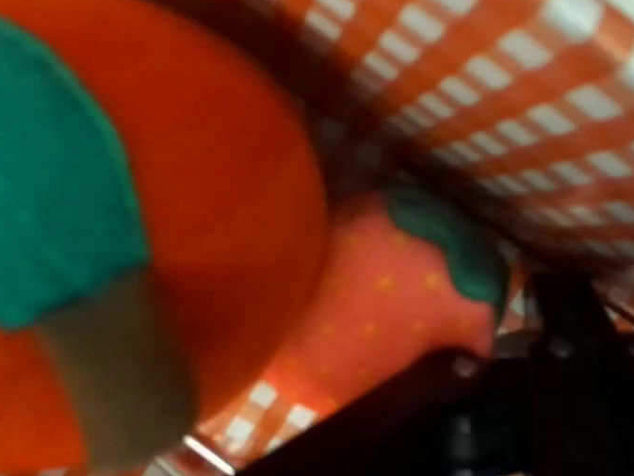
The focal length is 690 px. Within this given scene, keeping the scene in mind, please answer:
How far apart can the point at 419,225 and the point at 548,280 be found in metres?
0.038

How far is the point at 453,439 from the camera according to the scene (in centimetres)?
11.7

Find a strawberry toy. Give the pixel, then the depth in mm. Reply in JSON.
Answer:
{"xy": [388, 305], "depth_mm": 134}

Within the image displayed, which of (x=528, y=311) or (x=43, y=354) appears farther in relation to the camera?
(x=528, y=311)

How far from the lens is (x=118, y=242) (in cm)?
10.6

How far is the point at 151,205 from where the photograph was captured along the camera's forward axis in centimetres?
10.8

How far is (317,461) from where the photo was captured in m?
0.098

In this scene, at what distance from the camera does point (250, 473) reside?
0.320ft

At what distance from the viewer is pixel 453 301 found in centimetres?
13.3

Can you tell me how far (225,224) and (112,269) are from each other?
0.018 m

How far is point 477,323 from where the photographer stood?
0.435ft

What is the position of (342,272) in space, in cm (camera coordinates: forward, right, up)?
(13.5, 0.5, -0.7)

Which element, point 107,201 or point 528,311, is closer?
point 107,201

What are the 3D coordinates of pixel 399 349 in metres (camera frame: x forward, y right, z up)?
(0.133, 0.016, -0.021)

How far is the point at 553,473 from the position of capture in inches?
3.33
